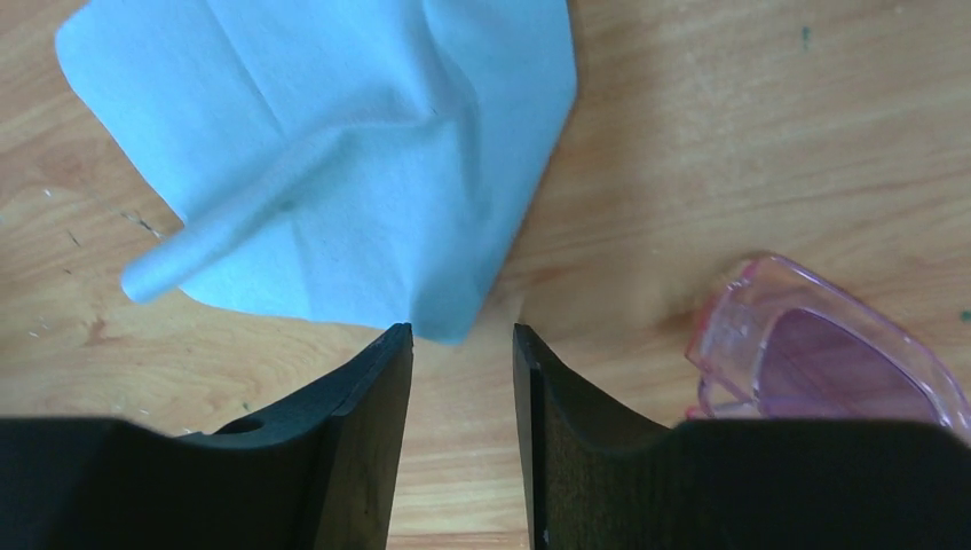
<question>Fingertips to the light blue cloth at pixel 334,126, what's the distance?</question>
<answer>Roughly 6.9 cm.</answer>
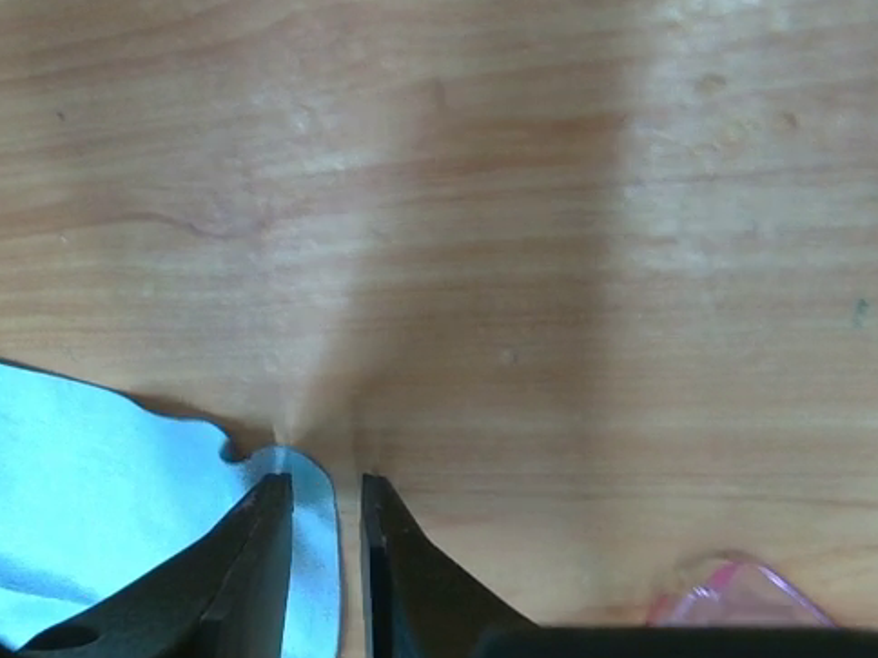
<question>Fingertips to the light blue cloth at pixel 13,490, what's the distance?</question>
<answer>Roughly 7.4 cm.</answer>
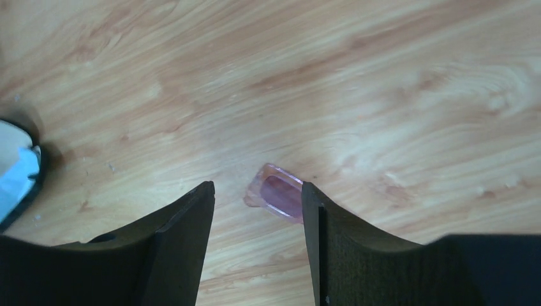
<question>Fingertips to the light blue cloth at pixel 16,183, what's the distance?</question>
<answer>Roughly 34.5 cm.</answer>
